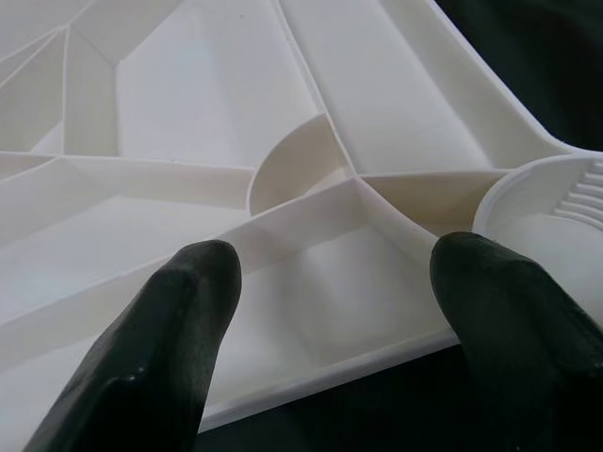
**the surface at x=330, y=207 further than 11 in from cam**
no

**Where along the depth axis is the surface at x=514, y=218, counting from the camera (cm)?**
I'd say 12.0 cm.

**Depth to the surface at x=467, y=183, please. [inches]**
I'd estimate 4.8 in.

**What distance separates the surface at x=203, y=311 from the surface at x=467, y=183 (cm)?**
My estimate is 9.2 cm.

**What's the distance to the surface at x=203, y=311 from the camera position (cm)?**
7.2 cm.

